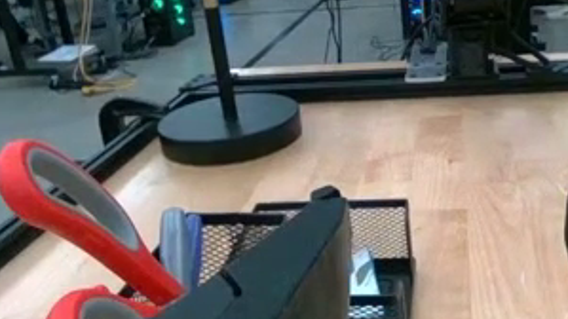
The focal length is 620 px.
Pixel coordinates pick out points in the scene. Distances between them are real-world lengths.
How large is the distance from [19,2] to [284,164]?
4.746 meters

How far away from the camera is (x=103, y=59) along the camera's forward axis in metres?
4.741

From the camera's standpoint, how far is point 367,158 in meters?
0.601

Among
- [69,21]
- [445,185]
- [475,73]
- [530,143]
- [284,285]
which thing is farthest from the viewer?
[69,21]

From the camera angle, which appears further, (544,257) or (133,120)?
(133,120)

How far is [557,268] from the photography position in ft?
1.277

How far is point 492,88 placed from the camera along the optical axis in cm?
71.6

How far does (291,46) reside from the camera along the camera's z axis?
409.1cm

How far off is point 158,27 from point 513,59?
4.675 metres

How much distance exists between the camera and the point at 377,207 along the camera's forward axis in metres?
0.399

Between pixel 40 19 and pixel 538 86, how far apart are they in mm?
4596

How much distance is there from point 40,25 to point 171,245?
4921mm

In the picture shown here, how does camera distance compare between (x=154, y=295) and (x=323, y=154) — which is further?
(x=323, y=154)

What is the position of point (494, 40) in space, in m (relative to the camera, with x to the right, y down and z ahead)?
(0.263, -0.148, 0.730)

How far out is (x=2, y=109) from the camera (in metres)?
4.251

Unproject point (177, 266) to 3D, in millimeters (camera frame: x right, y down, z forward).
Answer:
(-43, 45, 278)

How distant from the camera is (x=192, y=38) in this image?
5.219 meters
